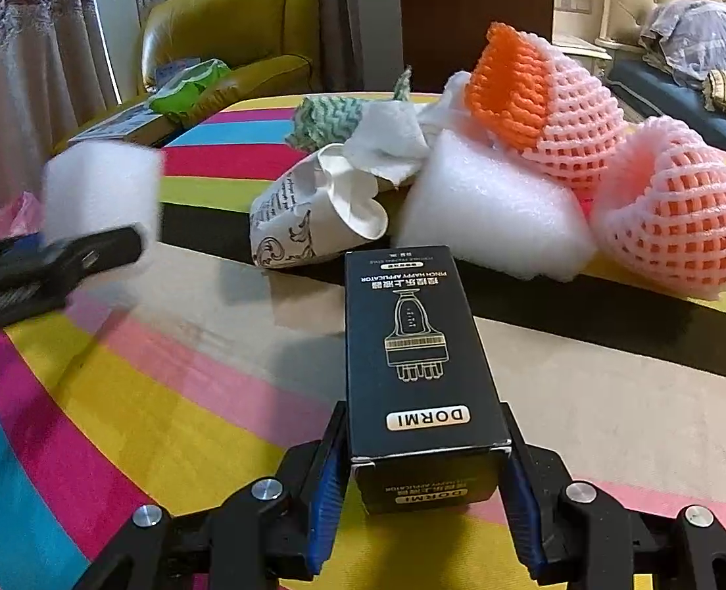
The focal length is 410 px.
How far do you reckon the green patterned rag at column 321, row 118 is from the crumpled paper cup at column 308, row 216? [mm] 70 millimeters
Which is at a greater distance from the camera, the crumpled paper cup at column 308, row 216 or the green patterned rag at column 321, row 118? the green patterned rag
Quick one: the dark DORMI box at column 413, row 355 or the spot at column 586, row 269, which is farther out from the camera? the spot at column 586, row 269
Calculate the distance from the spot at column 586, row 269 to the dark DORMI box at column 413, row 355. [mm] 130 millimeters
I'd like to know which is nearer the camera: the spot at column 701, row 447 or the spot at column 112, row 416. the spot at column 701, row 447
